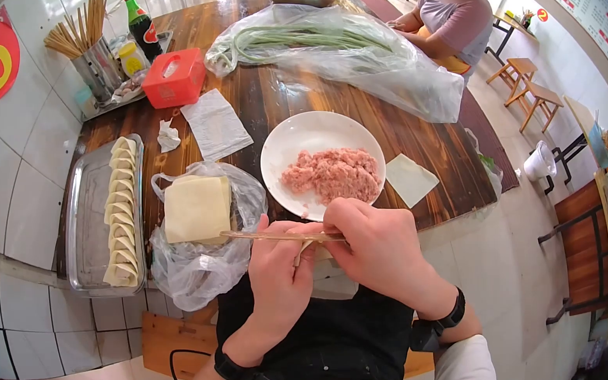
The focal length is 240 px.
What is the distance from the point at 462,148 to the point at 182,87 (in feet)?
2.00

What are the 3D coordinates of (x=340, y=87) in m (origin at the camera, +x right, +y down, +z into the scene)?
(0.083, -0.224, 0.490)

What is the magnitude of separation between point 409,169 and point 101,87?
759 millimetres

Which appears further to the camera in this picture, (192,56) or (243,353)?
(192,56)

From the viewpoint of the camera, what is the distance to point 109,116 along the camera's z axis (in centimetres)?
43.3

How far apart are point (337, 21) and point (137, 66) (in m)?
0.55

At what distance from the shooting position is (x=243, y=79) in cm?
48.4

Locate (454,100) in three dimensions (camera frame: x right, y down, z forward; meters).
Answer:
(0.341, -0.196, 0.433)

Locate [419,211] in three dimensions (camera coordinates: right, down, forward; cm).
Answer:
(20.1, 3.9, 38.1)

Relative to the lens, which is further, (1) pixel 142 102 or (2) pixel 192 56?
(1) pixel 142 102

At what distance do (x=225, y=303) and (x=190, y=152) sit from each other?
37.8cm

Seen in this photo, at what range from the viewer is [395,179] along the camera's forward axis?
1.306 ft

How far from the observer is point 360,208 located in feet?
0.72

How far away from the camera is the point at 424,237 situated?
1.21 metres

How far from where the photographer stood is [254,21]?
517mm

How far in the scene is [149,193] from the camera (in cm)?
36.1

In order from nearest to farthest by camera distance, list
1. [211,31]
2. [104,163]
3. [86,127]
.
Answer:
1. [104,163]
2. [86,127]
3. [211,31]

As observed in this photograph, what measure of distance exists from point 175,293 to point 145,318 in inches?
21.54

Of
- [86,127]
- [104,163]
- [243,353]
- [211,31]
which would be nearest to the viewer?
[243,353]

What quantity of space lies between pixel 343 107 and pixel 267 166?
8.15 inches

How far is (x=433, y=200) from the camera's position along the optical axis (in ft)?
1.28

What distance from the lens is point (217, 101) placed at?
447mm

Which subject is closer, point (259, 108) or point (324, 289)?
point (259, 108)
